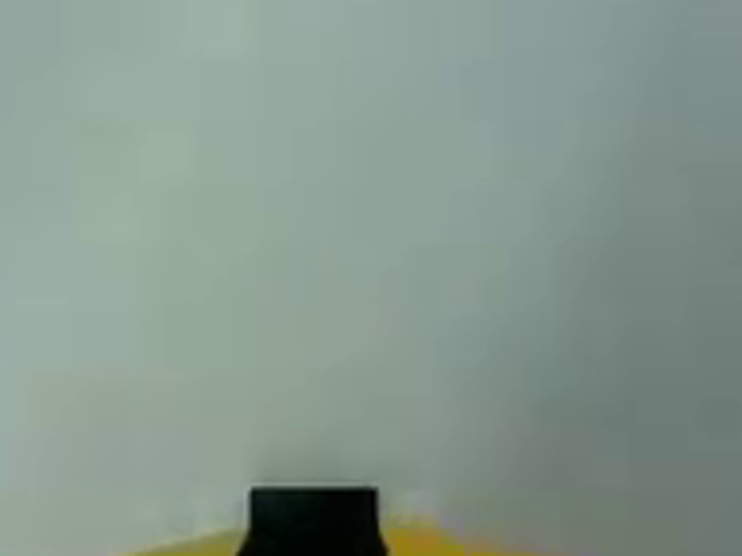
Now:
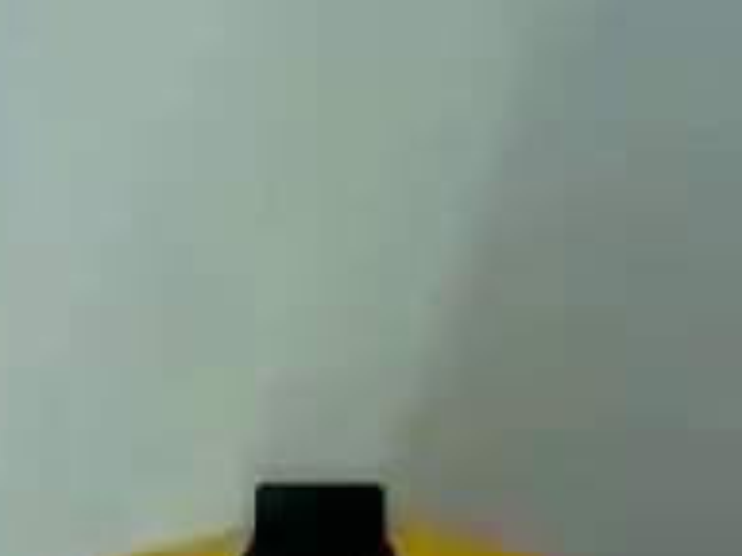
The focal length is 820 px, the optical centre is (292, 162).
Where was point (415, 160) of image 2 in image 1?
[597, 158]
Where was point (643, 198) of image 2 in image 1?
out of view
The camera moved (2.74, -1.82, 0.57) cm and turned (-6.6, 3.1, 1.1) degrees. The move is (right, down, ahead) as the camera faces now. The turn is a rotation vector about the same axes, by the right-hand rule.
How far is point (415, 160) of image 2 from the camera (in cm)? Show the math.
Same point in image 1: (597, 158)
Lens distortion: too large to triangulate
Estimated depth ≈ 14.2 cm
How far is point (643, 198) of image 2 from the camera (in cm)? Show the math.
Same point in image 1: out of view, so can't triangulate
Estimated depth ≈ 14.2 cm
